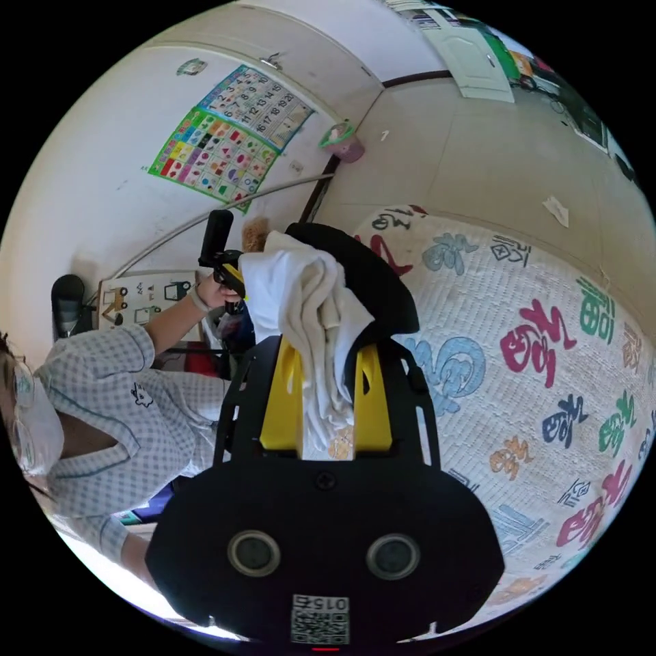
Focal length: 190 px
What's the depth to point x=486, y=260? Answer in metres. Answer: The camera is 0.244 metres from point x=486, y=260.
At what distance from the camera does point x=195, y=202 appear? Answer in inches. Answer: I'd say 35.9 inches.
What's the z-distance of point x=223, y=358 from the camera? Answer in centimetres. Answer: It's 106.8 centimetres away.
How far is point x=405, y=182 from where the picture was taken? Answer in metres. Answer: Maybe 0.890 metres.
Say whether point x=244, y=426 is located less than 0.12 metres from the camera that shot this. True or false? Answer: True
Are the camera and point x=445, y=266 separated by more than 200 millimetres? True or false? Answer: True
